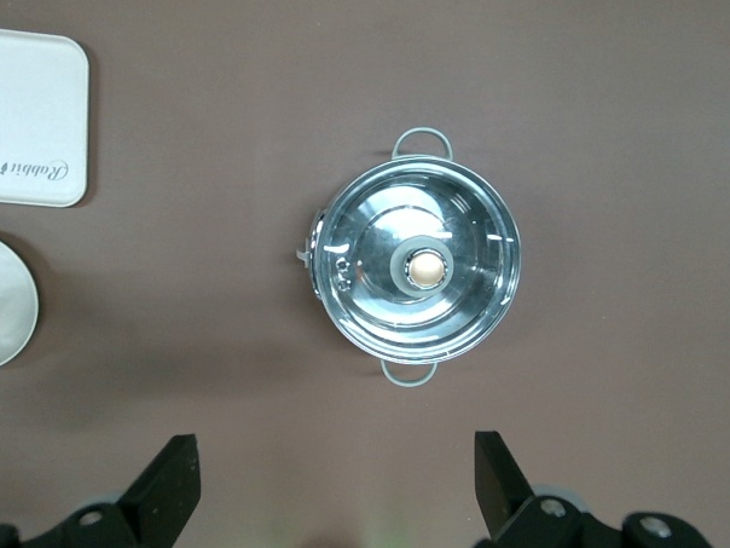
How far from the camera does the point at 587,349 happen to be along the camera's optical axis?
2.313 ft

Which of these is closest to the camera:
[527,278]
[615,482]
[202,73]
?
[202,73]

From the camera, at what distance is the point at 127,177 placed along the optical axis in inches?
25.15

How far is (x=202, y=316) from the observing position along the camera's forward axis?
669mm

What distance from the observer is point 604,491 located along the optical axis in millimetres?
737

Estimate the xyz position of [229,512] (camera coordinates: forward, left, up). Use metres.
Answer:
(0.709, 0.207, -0.362)

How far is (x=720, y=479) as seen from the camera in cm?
74.5

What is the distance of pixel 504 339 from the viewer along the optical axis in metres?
0.70

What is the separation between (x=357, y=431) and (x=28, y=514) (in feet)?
1.65

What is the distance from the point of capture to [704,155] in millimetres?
675

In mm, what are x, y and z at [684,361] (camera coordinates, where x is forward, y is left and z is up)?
(715, -495, -135)

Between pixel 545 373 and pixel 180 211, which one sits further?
pixel 545 373

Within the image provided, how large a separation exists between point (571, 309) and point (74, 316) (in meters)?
0.72

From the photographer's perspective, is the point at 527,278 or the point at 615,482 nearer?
the point at 527,278

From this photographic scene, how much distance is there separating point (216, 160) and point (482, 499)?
60.2 cm

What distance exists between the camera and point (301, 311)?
26.60 inches

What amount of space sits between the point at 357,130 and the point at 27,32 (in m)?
0.45

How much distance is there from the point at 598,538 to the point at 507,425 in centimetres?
65.9

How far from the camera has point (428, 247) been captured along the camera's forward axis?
49.9cm

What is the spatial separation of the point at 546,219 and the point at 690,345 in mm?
306

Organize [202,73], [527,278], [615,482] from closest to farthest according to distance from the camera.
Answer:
[202,73]
[527,278]
[615,482]

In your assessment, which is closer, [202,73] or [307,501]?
[202,73]

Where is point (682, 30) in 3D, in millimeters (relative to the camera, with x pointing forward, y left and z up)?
(650, -449, 344)
